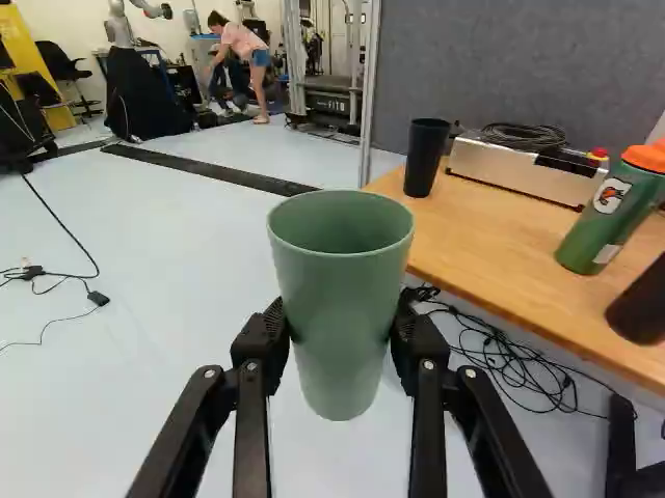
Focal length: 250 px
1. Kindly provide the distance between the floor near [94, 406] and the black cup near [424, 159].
134.8cm
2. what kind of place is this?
a robotics lab or workshop
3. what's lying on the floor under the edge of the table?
a tangle of black cables is on the floor under the table's edge.
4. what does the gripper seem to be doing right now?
it's holding up a green cup between its fingers.
